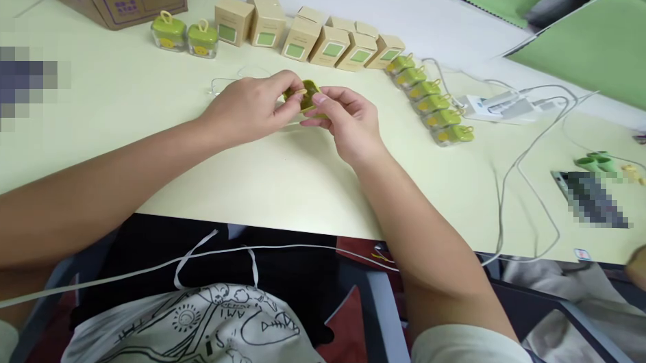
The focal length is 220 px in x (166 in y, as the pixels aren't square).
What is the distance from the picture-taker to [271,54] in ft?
1.181

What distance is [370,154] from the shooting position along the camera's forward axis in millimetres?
266

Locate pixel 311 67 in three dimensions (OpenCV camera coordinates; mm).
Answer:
(-24, -298, 393)

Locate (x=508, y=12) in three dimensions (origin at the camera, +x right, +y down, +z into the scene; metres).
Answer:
(0.392, -0.485, 0.490)

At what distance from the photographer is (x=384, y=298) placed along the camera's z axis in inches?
17.58

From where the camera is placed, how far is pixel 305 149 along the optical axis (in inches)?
13.15

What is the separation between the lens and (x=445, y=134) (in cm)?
45.7

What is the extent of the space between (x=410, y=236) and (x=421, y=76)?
0.419 m

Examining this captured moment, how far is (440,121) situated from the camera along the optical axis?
17.92 inches

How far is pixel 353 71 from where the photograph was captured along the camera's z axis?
441 millimetres

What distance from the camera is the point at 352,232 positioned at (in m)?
0.332

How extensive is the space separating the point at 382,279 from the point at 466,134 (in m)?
0.388

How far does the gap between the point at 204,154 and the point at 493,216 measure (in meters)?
0.512

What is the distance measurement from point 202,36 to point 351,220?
1.404 ft

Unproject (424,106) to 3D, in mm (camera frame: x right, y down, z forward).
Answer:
(199, -205, 463)

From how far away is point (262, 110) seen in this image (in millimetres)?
204
